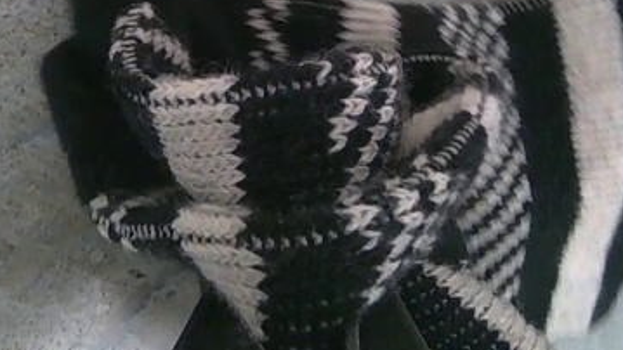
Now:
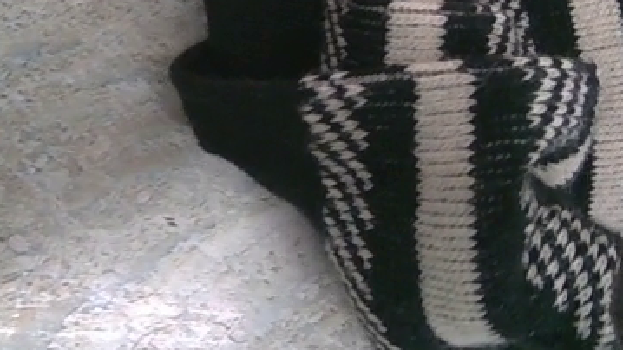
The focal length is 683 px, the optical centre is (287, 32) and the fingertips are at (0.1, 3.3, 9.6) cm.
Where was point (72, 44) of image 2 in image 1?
out of view
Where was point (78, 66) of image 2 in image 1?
out of view
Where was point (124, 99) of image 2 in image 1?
[44, 156]
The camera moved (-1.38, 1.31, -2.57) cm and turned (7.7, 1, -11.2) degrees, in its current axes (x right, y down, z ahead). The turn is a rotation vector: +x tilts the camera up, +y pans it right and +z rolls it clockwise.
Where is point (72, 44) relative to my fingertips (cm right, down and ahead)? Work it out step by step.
In image 1: out of view, so can't triangulate
Estimated depth ≈ 12.4 cm
Right of the camera = (x - centre x) * depth / focal length = (72 - 287) * 12.4 / 683 = -3.9 cm
Down from the camera = (y - centre y) * depth / focal length = (44 - 32) * 12.4 / 683 = 0.2 cm
Offset = (right, down, depth) - fingertips = (-3.9, 0.2, 12.4) - (0.1, 3.3, 9.6) = (-4.0, -3.1, 2.8) cm
If I closed now, would that point be between the fingertips? no
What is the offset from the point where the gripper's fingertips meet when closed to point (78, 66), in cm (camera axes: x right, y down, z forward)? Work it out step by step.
In image 1: out of view, so can't triangulate
Estimated depth ≈ 12.5 cm
Right of the camera = (x - centre x) * depth / focal length = (78 - 287) * 12.5 / 683 = -3.8 cm
Down from the camera = (y - centre y) * depth / focal length = (66 - 32) * 12.5 / 683 = 0.6 cm
Offset = (right, down, depth) - fingertips = (-3.8, 0.6, 12.5) - (0.1, 3.3, 9.6) = (-3.9, -2.7, 2.9) cm
If I closed now, would that point be between the fingertips? no
